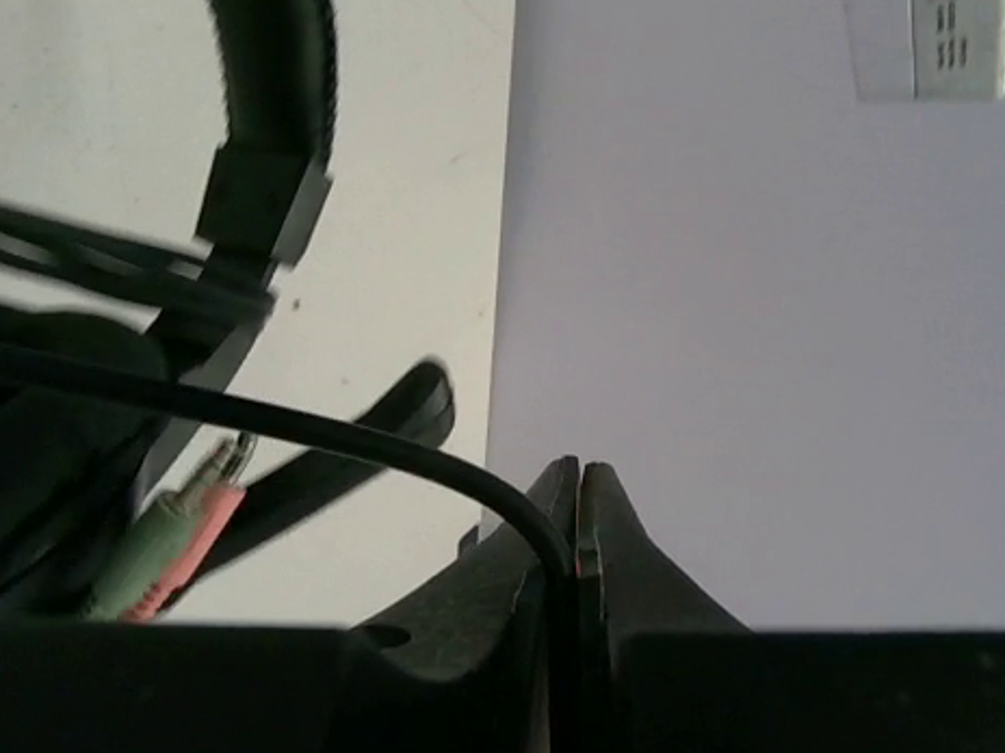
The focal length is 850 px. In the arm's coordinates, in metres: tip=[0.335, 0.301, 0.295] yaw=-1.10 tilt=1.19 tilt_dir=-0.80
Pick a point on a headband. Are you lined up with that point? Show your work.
Headband: pixel (276, 29)
Where the gripper would land, going straight down: (158, 335)
Offset right in the image ≈ 0.048 m
Offset up in the image ≈ 0.053 m
Image right, in the arm's axes = (cos(yaw), sin(yaw)) = (cos(-1.10), sin(-1.10)) = (0.454, -0.891)
Image up, in the arm's axes = (-sin(yaw), cos(yaw)) = (0.891, 0.454)
Move = offset right * image right + offset up * image up = 0.048 * (0.454, -0.891) + 0.053 * (0.891, 0.454) = (0.069, -0.019) m
New position = tip + move = (0.335, 0.301) + (0.069, -0.019) = (0.404, 0.282) m
Distance to move = sqrt(0.069^2 + (-0.019)^2) = 0.072 m
Lined up (within 0.02 m)? 0.072 >= 0.02, so no
